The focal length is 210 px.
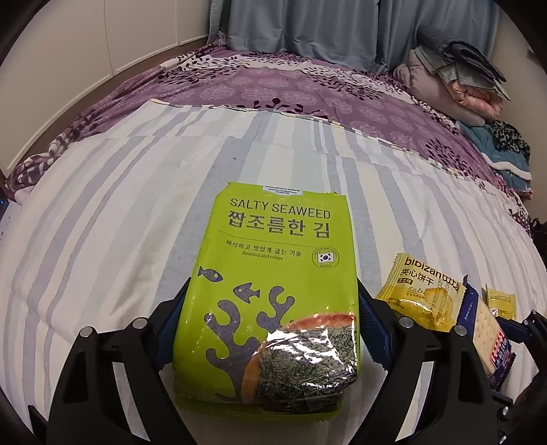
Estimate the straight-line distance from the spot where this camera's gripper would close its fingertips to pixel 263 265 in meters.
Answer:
0.04

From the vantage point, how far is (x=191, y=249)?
14.4 centimetres

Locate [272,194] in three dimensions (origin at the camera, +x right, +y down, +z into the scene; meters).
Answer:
(0.001, -0.019, 0.129)

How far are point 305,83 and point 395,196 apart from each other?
1.881 feet

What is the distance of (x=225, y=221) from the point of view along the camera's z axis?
0.11m

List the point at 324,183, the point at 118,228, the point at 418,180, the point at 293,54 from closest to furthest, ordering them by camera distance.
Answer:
the point at 118,228 < the point at 324,183 < the point at 418,180 < the point at 293,54

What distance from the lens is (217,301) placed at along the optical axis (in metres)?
0.09

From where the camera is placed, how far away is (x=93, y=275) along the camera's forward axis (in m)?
0.12

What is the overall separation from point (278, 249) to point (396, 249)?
0.12 m

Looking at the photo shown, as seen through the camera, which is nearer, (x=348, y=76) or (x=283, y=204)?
(x=283, y=204)

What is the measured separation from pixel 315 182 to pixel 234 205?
11.3 cm

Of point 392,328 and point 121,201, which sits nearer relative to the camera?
point 392,328

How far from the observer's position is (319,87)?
0.58 metres

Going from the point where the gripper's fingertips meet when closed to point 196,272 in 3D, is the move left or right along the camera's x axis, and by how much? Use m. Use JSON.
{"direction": "left", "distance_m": 0.036}

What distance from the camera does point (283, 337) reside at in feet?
0.26

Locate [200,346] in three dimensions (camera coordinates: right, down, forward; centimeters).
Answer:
(-3.0, 5.1, 7.4)

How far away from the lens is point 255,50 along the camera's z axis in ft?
2.81

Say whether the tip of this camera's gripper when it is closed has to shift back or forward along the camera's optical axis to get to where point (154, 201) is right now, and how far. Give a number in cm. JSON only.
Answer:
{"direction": "forward", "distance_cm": 3.8}

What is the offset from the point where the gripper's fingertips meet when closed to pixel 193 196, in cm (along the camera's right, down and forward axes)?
(-6.8, -5.9, 4.6)

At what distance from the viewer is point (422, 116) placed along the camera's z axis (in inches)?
25.01

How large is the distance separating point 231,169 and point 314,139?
0.21m

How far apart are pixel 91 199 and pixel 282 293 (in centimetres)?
22.1

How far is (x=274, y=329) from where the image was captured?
0.08 meters

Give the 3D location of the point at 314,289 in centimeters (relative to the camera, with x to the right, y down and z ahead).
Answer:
(2.0, 3.0, 9.3)

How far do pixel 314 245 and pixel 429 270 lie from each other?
0.11 m

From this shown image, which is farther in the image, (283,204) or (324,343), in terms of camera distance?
(283,204)

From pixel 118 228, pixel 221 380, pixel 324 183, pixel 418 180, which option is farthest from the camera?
pixel 418 180
